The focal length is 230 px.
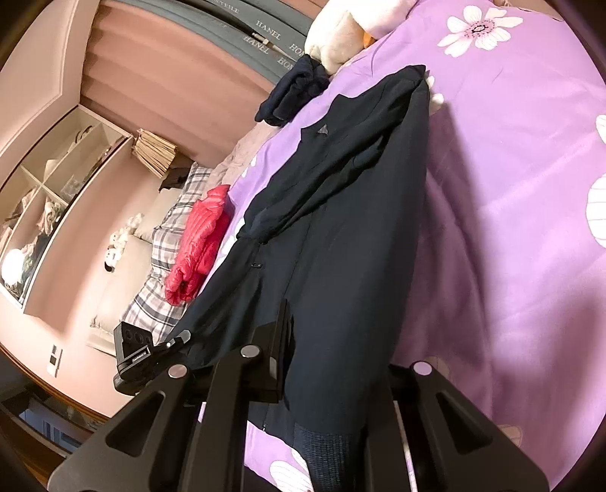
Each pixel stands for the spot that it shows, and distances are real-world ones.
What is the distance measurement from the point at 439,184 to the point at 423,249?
7.4 cm

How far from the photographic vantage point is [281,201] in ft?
1.484

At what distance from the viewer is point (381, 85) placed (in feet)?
1.093

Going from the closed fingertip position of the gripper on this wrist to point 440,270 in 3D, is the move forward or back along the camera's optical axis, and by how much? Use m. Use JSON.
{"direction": "forward", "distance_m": 0.030}

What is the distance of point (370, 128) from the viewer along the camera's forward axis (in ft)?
0.981

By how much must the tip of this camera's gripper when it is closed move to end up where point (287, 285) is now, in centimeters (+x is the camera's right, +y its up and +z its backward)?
(-1.9, -1.8, -19.1)

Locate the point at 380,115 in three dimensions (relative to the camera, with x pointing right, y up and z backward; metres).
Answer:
(0.118, 0.191, -0.290)

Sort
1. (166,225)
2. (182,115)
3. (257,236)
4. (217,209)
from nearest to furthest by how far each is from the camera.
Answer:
(257,236) < (217,209) < (166,225) < (182,115)

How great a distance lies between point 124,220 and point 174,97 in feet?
3.353

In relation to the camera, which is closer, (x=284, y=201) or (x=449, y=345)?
(x=449, y=345)

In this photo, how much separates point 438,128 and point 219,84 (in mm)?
1500

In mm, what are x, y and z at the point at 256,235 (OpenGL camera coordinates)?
(-93, 24, -494)

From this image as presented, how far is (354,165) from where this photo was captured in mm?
313

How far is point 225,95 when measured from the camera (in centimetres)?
126.9

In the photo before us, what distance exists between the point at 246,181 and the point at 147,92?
1.338 metres

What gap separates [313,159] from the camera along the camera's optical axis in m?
0.461

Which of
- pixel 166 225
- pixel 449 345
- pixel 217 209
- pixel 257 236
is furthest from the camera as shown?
pixel 166 225

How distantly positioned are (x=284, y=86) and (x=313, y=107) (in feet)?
0.398

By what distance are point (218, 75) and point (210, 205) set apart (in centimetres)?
93.9

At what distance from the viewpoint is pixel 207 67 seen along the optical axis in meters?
1.075

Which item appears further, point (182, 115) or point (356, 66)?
point (182, 115)

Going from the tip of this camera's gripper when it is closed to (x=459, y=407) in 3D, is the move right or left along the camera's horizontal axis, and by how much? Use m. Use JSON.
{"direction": "right", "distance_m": 0.049}

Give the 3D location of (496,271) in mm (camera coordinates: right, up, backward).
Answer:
(137, -17, -119)

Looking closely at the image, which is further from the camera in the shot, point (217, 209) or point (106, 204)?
point (106, 204)

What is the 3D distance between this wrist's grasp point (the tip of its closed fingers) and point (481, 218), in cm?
15.7

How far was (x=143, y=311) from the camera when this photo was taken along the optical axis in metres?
0.954

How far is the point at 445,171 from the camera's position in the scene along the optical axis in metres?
0.197
